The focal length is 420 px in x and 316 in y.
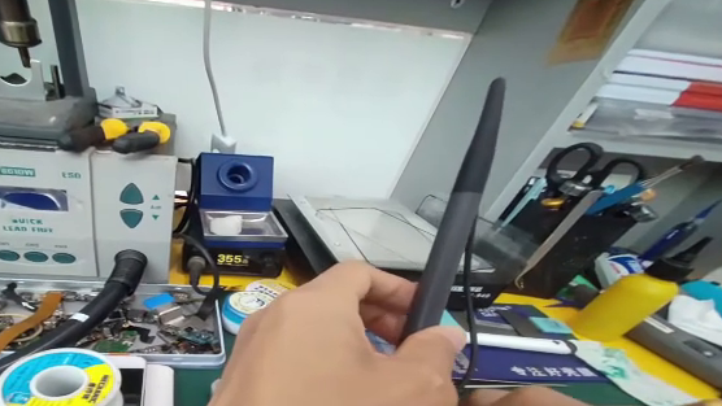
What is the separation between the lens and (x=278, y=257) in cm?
36.9

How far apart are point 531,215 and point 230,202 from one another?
0.257m

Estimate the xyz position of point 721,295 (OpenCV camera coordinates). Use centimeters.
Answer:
(30.1, 12.0, 47.7)

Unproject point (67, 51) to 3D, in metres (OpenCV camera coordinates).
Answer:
(-0.183, -0.130, 0.268)

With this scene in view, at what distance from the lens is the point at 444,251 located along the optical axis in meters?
0.188

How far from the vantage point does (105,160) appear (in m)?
0.241

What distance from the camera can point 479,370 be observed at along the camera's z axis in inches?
11.98

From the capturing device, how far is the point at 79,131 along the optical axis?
0.814 feet

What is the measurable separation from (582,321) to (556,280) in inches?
2.86

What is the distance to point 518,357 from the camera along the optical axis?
332 mm

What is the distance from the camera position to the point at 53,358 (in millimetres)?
150

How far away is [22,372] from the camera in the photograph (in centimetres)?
13.4

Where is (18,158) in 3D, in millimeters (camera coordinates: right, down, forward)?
(-196, -44, 219)

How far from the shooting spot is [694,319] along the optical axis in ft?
1.466
